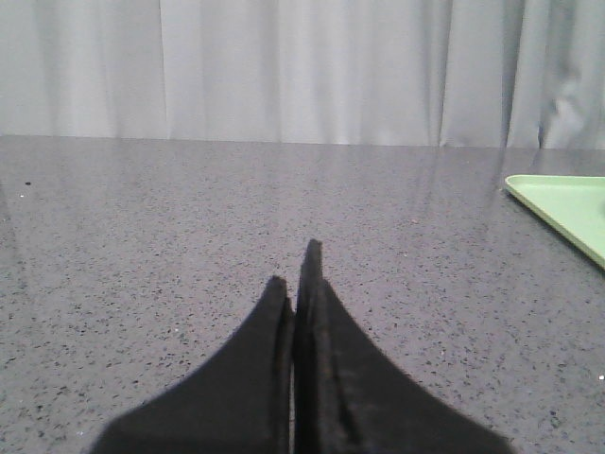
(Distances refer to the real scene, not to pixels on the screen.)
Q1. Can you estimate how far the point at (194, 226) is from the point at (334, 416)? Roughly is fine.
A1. 37 cm

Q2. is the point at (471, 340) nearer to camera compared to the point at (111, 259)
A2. Yes

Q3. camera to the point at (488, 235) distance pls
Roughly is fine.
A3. 42 cm

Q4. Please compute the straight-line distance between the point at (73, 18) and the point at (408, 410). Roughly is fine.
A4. 78 cm

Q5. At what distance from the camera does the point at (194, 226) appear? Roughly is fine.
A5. 42 cm

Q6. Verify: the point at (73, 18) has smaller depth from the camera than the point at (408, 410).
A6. No

